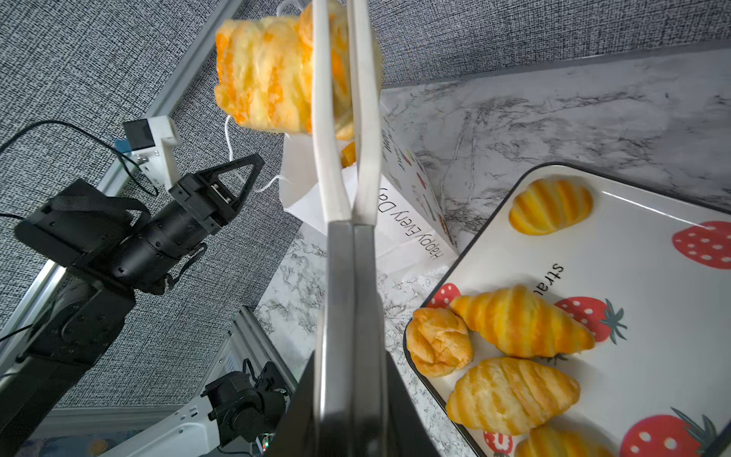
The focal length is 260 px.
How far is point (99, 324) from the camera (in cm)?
26.7
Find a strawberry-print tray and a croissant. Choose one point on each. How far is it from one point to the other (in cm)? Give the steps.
Strawberry-print tray: pixel (633, 270), depth ~ 29.0 cm
Croissant: pixel (529, 327), depth ~ 29.1 cm
Offset in the image plane ~ 13.2 cm
Depth offset = 29.1 - 29.0 = 0.1 cm
Total distance = sqrt(offset in the image plane**2 + depth offset**2) = sqrt(13.2**2 + 0.1**2) = 13.2 cm
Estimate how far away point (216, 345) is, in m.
0.72
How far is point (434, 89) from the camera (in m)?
0.62
